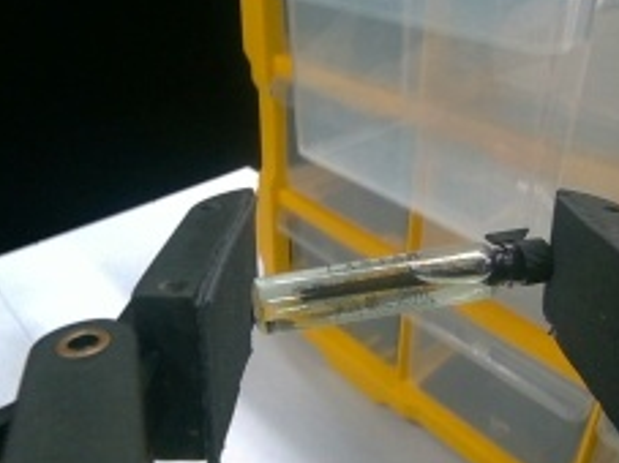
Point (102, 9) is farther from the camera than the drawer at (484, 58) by 1.169 m.
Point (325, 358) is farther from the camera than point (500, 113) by 0.280 m.
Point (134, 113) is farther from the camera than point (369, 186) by 1.259 m.
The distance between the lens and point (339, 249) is 0.387 m.
